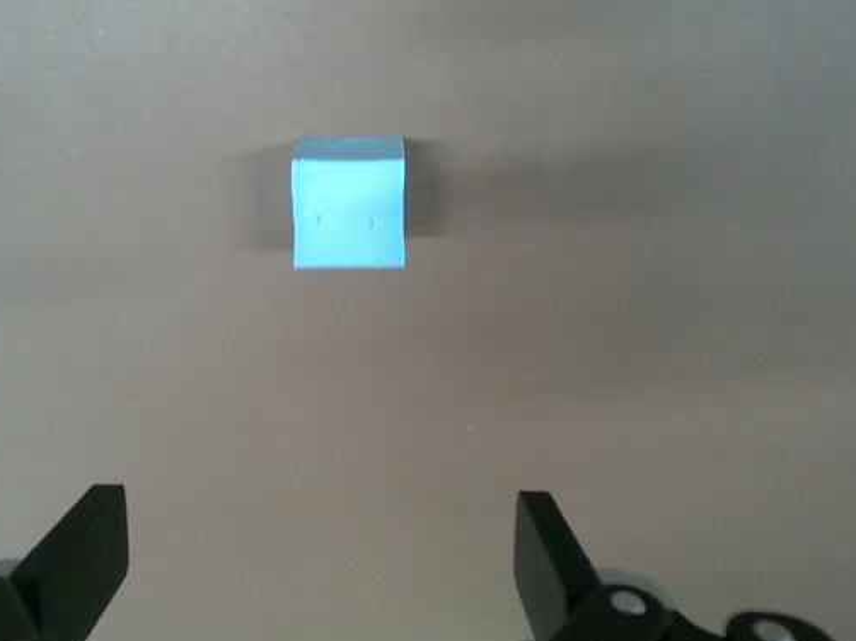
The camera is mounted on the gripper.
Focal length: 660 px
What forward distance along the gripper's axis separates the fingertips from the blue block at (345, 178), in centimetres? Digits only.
18.4

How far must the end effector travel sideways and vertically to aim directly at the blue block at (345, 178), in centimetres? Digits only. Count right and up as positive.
+0.1, +9.8

